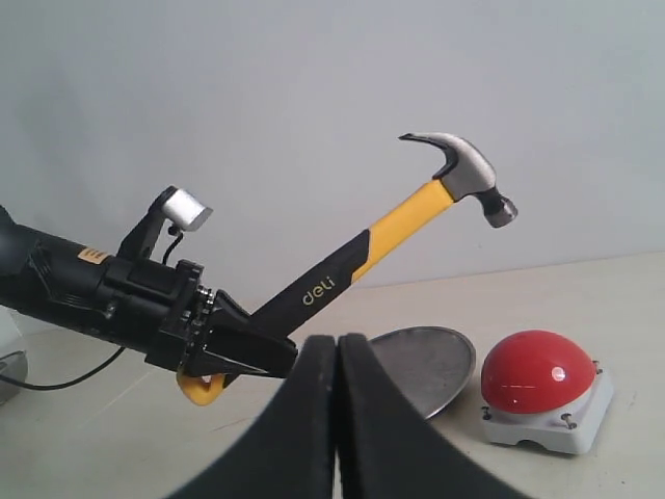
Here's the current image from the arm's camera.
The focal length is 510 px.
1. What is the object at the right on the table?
It is a big red dome-shaped button on a pale base.
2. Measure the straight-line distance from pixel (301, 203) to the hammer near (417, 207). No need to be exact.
Around 534mm, point to point.
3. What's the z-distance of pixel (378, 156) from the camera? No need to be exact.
Roughly 812mm.
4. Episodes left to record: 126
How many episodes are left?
126 episodes
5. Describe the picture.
A black robot arm on the left holds a yellow and black hammer over a pale table with a round grey dish-like object and a red button on it, while dark gripper fingers show at the bottom edge.
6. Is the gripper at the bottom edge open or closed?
The gripper at the bottom edge looks closed, with its dark fingers together.
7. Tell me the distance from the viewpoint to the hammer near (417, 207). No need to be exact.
I'd estimate 425mm.
